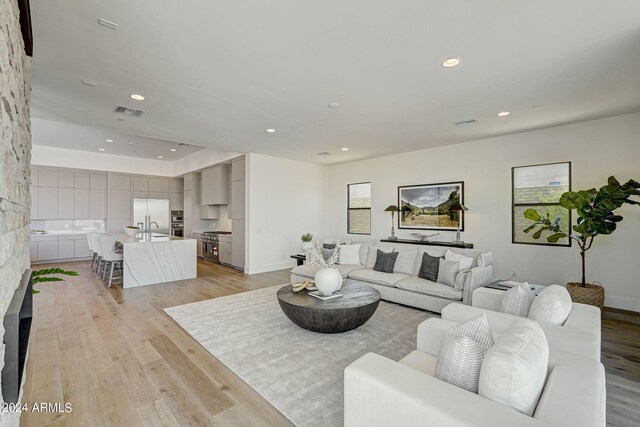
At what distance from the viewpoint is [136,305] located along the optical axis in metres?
4.48

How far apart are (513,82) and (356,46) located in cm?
198

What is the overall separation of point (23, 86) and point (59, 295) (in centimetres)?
468

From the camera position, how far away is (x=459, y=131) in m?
5.14

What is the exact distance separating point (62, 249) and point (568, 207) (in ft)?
39.1

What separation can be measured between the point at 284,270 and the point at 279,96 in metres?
4.76

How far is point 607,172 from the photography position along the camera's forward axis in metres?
4.45

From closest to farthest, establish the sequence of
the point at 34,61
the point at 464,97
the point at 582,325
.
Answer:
the point at 582,325 → the point at 34,61 → the point at 464,97

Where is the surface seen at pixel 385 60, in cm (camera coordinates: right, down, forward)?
(64, -149, 279)

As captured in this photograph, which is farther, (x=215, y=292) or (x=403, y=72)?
(x=215, y=292)

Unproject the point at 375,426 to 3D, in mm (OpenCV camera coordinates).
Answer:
(266, 1020, 1367)

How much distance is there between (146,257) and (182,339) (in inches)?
126

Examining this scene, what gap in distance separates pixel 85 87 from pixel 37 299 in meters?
3.81

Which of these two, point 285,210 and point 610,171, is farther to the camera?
point 285,210

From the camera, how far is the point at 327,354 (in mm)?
2926

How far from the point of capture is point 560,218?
4879mm

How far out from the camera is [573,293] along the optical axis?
4051 mm

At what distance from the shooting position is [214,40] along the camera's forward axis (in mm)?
2467

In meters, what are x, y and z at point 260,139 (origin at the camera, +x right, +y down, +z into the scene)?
(-1.19, -1.47, 5.69)

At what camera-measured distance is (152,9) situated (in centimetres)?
209

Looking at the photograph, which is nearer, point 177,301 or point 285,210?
point 177,301

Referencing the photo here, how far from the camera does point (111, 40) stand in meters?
2.46

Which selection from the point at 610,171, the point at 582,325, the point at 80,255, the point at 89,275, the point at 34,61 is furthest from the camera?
the point at 80,255
